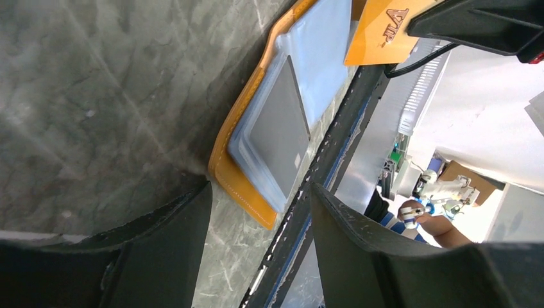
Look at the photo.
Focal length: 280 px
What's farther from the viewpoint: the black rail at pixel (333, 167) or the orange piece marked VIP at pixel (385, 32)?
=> The black rail
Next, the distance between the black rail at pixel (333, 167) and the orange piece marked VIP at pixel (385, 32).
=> 17.0 centimeters
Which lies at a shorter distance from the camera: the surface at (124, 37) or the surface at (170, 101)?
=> The surface at (124, 37)
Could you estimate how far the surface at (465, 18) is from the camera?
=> 18.7 centimeters
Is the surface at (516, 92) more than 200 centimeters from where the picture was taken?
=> No
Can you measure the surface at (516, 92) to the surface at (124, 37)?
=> 157.8 centimeters
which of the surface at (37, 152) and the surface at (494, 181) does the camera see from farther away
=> The surface at (494, 181)
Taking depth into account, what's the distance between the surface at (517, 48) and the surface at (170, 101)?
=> 23.9 centimeters
